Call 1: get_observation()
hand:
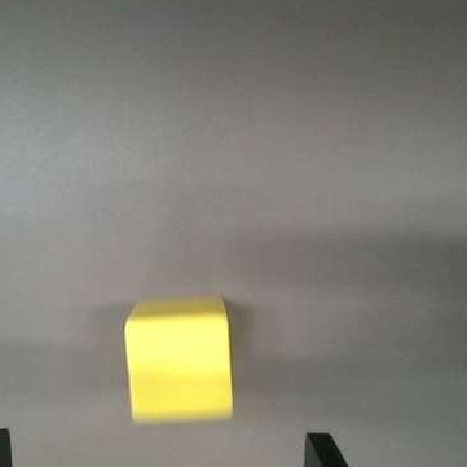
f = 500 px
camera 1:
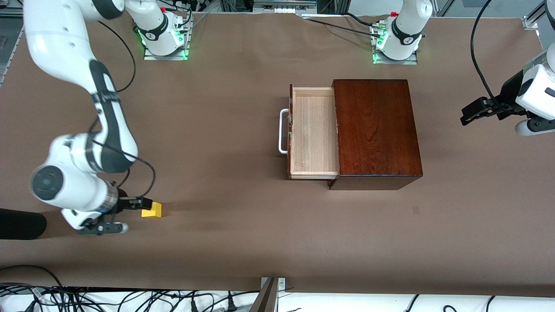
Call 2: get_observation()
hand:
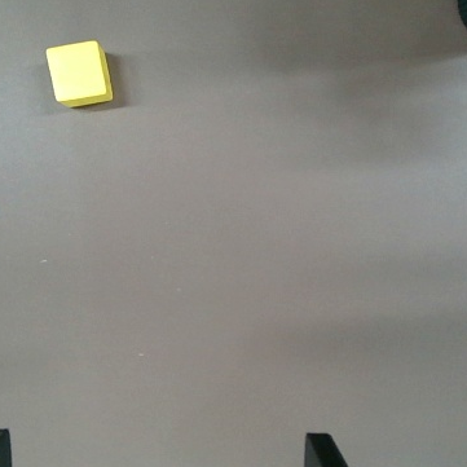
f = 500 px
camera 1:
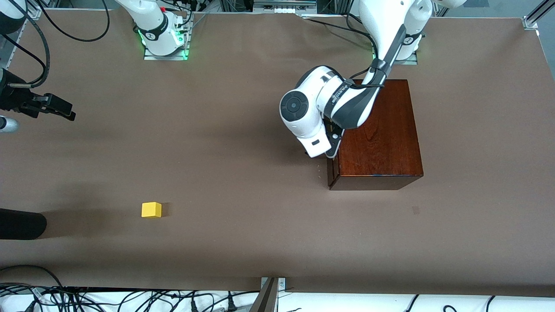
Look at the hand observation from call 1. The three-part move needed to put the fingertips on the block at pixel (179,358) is 0.4 centimeters to the right, 0.7 centimeters up and 7.2 centimeters forward.
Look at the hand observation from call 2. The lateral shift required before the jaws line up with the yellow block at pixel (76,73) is 9.7 centimeters to the left.
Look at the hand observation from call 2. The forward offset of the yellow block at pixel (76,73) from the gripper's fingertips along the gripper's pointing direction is 32.5 centimeters.
